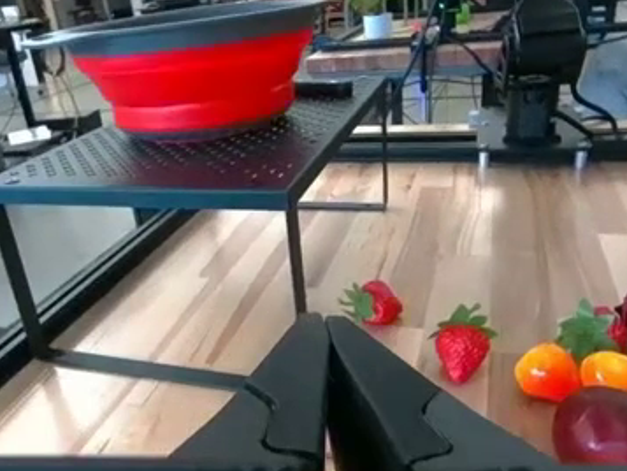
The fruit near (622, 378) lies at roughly 12.6 in from the camera.
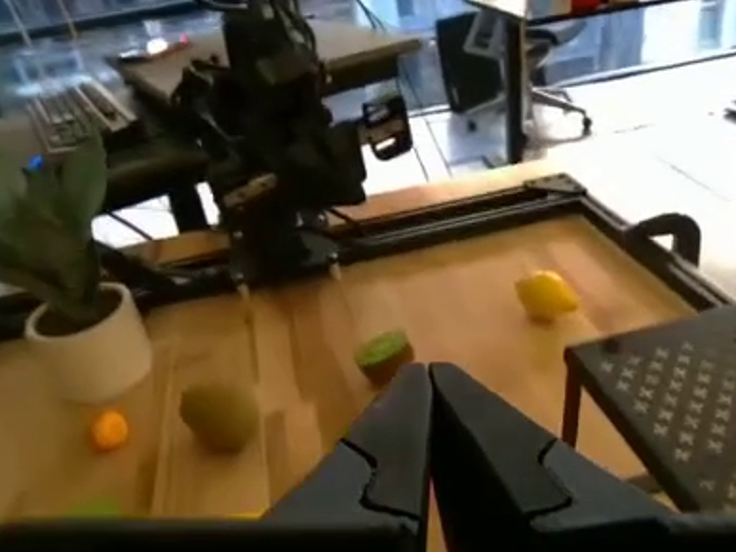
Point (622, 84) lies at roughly 151.2 in from the camera.
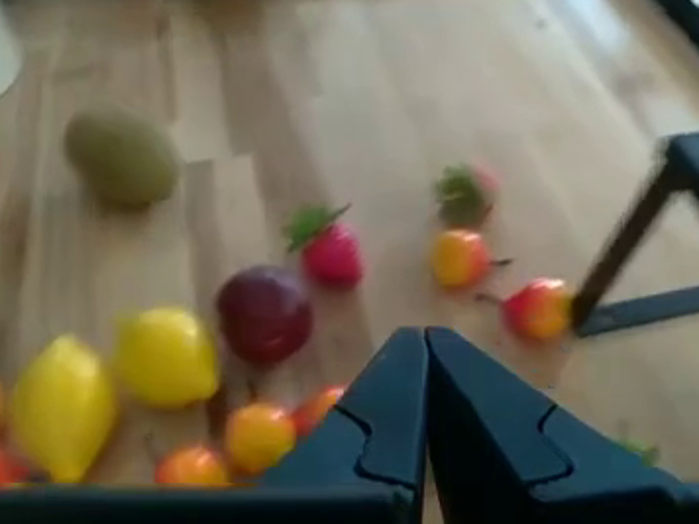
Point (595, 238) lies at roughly 14.8 in from the camera.
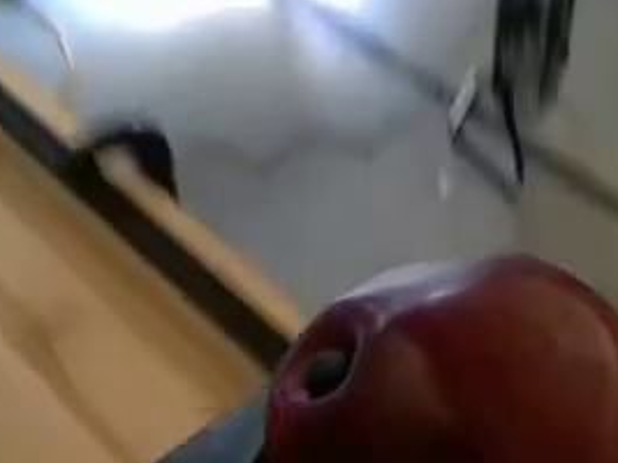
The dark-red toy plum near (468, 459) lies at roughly 2.7 in from the camera.
